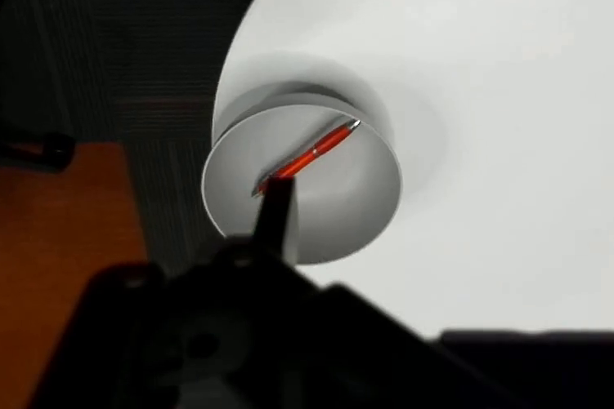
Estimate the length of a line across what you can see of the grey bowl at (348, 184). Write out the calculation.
Actual span ≈ 16.9 cm
Edges: (215, 142), (395, 210)
Span in pixels = √((395 - 215)² + (210 - 142)²) = 192 px
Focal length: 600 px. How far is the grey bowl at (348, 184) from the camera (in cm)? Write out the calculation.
Depth = focal length · actual span / span in pixels = 600 · 16.9 / 192 = 52.8 cm
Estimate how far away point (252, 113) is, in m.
0.480
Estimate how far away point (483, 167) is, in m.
0.595
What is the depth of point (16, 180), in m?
1.474
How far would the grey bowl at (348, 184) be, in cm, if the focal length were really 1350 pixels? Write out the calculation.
Depth = focal length · actual span / span in pixels = 1350 · 16.9 / 192 = 118.8 cm
